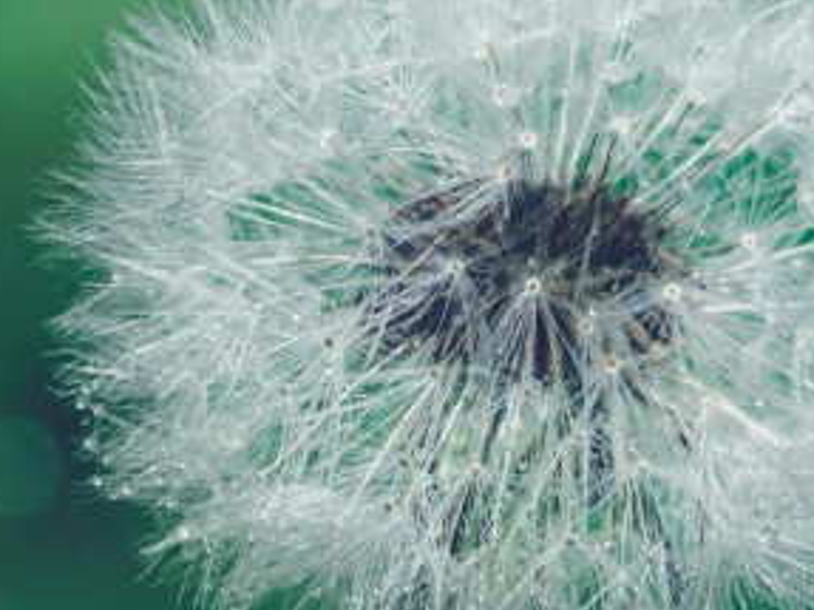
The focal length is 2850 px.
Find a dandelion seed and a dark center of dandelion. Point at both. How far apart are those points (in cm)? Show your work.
Dandelion seed: at (526, 279), depth ≈ 13.2 cm
Dark center of dandelion: at (526, 279), depth ≈ 13.2 cm
Offset in the image plane ≈ 0.0 cm
Depth offset = 13.2 - 13.2 = 0.0 cm
Total distance = √(offset in the image plane² + depth offset²) = √(0.0² + 0.0²) = 0.0 cm
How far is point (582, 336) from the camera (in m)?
0.132
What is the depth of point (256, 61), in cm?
14.3
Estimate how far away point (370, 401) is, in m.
0.135
